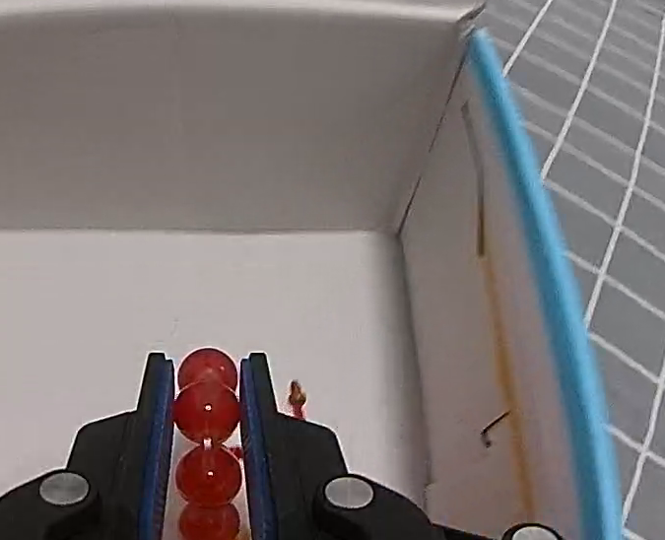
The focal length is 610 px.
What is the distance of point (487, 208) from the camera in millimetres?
173

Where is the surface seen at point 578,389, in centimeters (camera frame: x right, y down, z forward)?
(5.5, 2.6, 12.5)

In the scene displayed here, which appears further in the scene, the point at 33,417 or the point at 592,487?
the point at 33,417

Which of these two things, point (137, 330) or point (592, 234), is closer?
point (137, 330)

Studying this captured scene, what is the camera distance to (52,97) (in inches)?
7.24

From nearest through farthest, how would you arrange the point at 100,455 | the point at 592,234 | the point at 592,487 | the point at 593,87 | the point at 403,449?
the point at 100,455, the point at 592,487, the point at 403,449, the point at 592,234, the point at 593,87

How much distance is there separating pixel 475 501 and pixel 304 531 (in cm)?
11.8

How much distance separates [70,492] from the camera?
7.2cm

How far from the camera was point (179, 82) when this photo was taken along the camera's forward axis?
7.36 inches

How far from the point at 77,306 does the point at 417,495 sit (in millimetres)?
156

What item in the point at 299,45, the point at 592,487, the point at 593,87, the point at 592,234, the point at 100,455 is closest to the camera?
the point at 100,455

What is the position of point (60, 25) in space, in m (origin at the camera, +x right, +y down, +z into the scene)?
(-0.080, -0.074, 0.160)

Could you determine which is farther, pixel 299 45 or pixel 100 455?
pixel 299 45

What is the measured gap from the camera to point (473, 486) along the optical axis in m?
0.179

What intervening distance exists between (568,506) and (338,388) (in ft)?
0.417

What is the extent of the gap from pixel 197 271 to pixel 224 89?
88 mm

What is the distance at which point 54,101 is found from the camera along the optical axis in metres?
0.186

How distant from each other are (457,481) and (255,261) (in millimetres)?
125

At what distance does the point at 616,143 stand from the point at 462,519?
0.257 m

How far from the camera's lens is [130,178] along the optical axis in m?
0.227

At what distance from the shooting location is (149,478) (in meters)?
0.080

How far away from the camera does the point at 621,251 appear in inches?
11.56

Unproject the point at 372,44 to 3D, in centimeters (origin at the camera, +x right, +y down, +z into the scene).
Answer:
(1.4, -7.0, 18.2)
